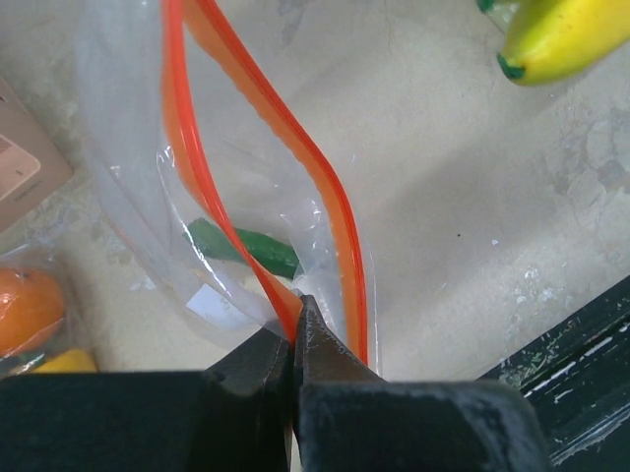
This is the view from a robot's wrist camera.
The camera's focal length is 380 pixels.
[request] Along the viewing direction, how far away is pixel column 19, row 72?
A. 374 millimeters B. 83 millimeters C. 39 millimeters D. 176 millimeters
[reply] A
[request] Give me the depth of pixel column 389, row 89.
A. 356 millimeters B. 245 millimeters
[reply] A
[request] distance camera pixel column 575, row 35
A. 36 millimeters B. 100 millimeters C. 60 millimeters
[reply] B
